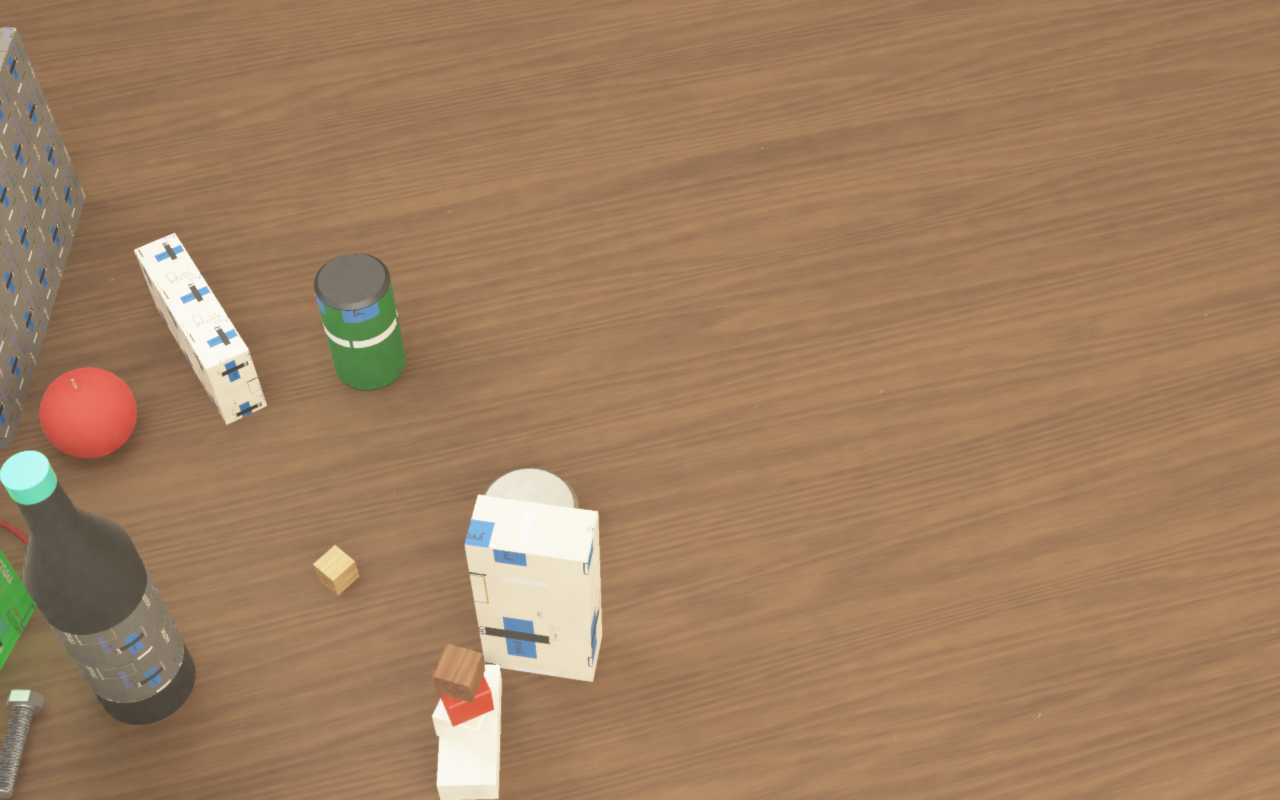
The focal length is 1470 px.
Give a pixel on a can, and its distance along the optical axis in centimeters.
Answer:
(360, 321), 127.8 centimeters

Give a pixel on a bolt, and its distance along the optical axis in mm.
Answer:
[16,735], 1135 mm

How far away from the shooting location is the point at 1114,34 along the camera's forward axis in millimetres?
1669

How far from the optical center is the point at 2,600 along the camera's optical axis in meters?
1.169

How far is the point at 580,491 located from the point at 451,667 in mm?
277

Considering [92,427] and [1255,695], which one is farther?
[92,427]

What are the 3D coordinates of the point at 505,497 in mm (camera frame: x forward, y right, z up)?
(1249, -114, -83)

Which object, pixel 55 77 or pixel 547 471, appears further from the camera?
pixel 55 77

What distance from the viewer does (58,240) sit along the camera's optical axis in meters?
1.432

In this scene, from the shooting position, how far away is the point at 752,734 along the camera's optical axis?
115.9 cm

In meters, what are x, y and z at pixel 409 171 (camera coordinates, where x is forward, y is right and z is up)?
(1.532, -0.239, 0.237)

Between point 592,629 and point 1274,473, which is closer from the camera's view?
point 592,629

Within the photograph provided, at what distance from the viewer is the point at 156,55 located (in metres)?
1.639

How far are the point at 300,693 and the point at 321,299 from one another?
13.15 inches

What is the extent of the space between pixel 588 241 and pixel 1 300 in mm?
545

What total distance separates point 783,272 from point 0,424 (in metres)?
0.735

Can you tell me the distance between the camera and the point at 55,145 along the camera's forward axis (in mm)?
1426

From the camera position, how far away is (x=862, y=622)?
47.97 inches

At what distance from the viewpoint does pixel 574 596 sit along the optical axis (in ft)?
3.532
